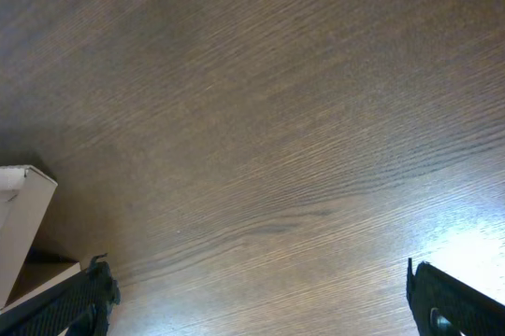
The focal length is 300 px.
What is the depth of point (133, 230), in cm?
36.0
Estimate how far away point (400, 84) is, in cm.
28.1
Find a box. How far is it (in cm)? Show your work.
Position in the image: (9, 190)
Endpoints: (12, 166), (12, 287)
Apparent size = 287 − 166 = 121 px
Real size ≈ 13.2 cm
Distance = focal length × real size / apparent size = 300 × 13.2 / 121 = 32.7 cm
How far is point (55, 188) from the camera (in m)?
0.370
